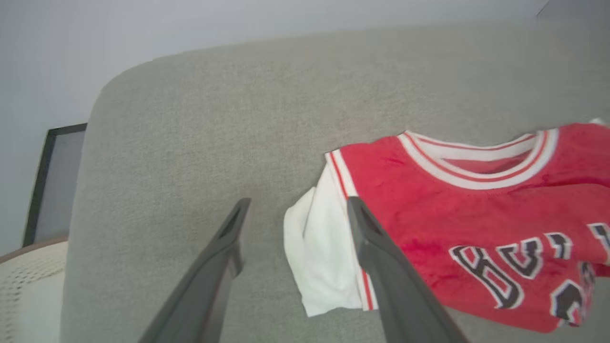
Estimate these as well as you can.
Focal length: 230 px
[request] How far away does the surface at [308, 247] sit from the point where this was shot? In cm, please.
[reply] 20.3cm
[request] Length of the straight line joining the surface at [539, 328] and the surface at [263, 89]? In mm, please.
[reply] 348mm
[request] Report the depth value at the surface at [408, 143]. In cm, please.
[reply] 23.8cm
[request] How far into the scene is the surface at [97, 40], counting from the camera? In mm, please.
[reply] 453mm
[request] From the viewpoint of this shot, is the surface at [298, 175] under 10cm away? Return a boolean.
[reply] False
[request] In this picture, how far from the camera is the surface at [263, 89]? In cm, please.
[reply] 29.6cm
